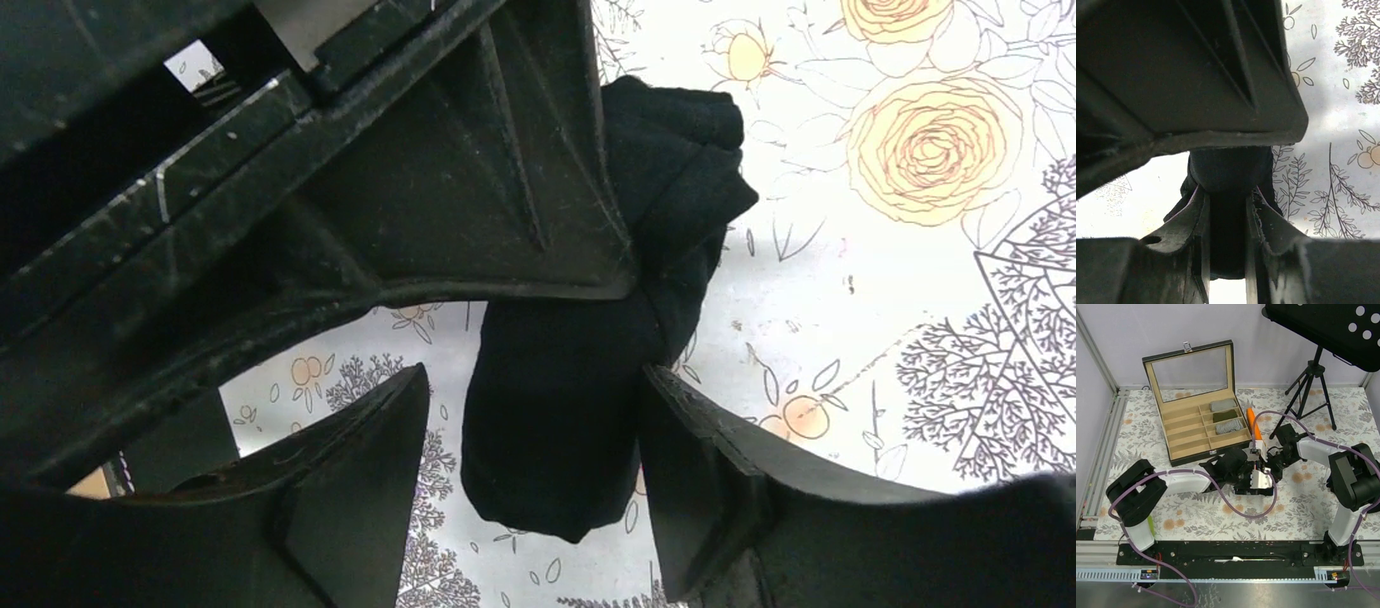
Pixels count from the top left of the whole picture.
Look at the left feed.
* **gap fingertips the black underwear garment near (567, 410) (cm):** 2
